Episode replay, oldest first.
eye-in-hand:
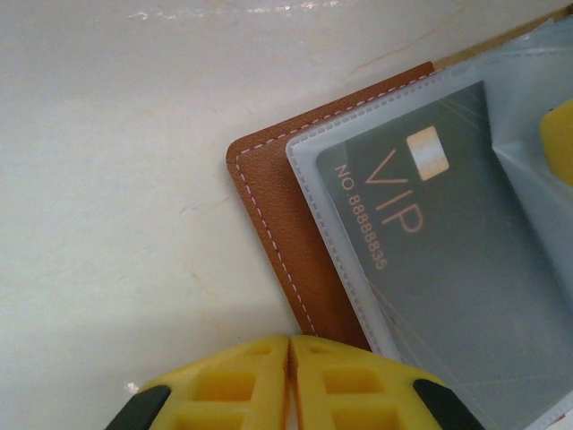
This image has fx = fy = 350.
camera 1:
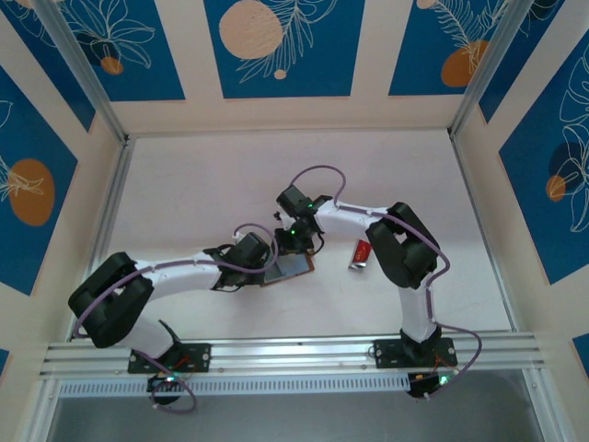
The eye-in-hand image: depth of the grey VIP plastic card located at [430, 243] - 8.4 centimetres
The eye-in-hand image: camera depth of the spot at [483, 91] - 8.4 centimetres
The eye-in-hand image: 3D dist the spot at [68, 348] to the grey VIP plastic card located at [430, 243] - 8.7 centimetres
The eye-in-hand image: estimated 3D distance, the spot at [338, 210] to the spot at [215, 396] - 4.5 centimetres
